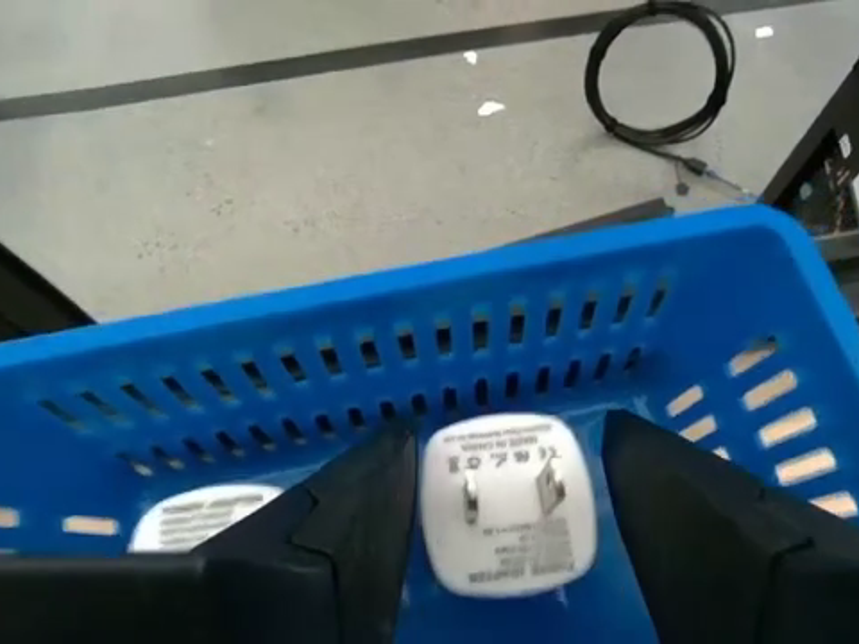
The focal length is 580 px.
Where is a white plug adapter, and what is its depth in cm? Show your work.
Position in the image: (493, 501)
Edge pixels: (496, 414), (518, 597)
Size in pixels = √((518 - 496)² + (597 - 414)²) = 184 px
Physical size ≈ 3.1 cm
Depth = focal length × physical size / size in pixels = 580 × 3.1 / 184 = 9.8 cm
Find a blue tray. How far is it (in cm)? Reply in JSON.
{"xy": [412, 322], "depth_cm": 10.1}
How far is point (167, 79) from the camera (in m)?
1.335
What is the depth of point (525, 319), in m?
0.108
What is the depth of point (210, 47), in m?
1.375
